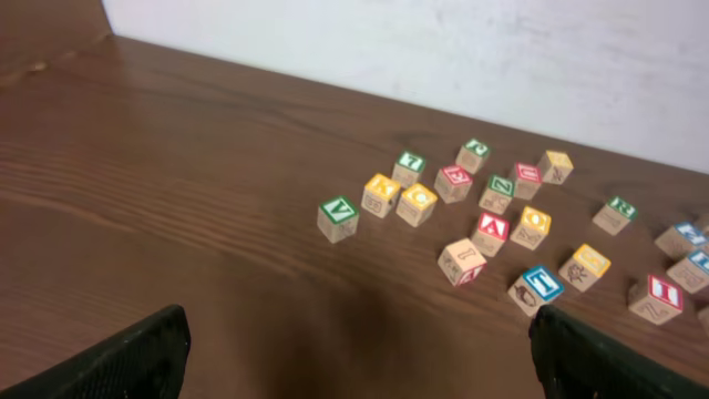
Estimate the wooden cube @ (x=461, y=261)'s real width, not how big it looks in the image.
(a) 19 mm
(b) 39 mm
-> (b)
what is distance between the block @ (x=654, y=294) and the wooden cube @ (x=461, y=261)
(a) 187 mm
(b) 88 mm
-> (a)
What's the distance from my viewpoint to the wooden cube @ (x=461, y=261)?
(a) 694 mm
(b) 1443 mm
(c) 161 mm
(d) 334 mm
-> (d)
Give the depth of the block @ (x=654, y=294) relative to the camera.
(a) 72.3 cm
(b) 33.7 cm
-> (b)
